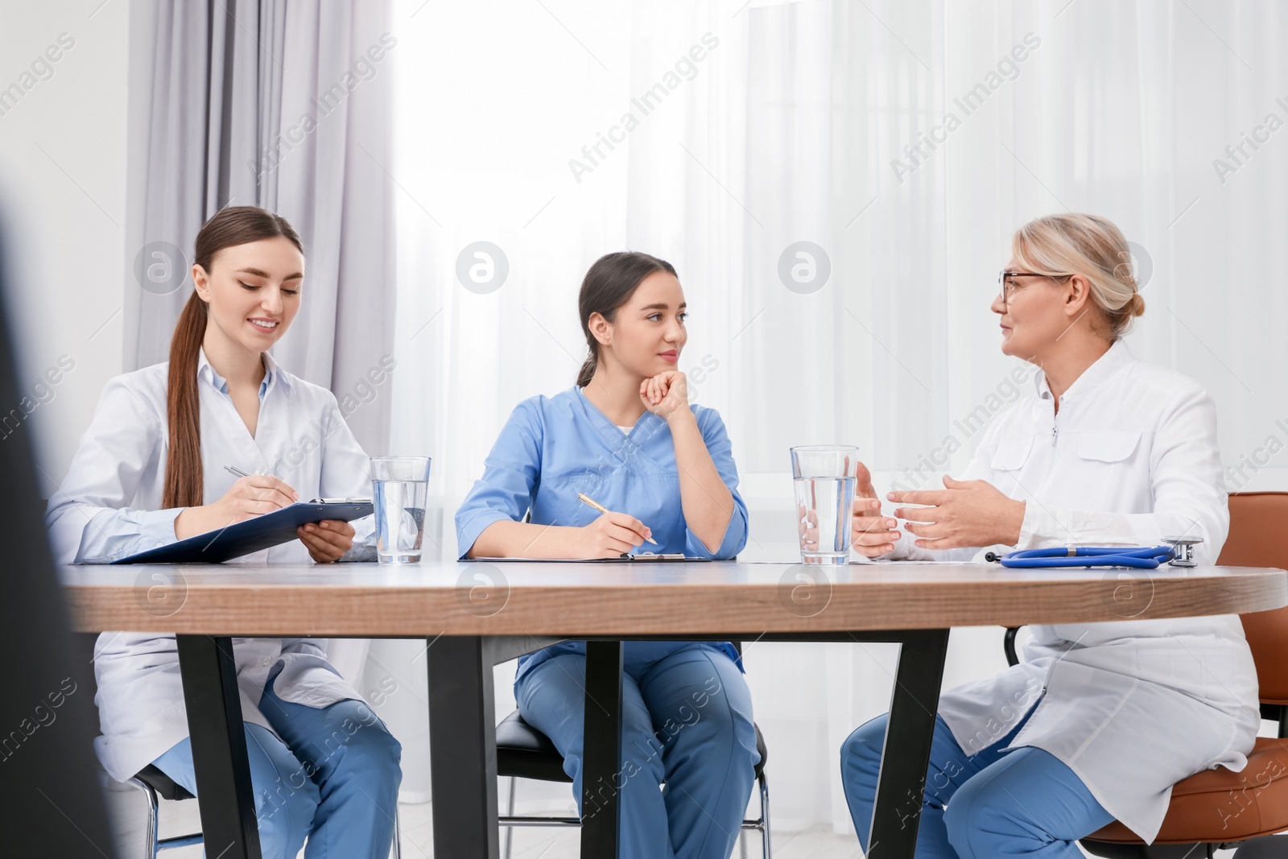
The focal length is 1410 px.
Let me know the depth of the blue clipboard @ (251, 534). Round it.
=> It's roughly 72 inches from the lens.
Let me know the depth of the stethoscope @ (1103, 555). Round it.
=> It's roughly 68 inches from the lens.
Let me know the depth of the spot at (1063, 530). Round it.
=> It's roughly 76 inches from the lens.
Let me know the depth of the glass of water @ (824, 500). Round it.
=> It's roughly 70 inches from the lens.
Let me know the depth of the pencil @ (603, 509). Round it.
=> It's roughly 88 inches from the lens.
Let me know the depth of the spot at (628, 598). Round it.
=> It's roughly 52 inches from the lens.
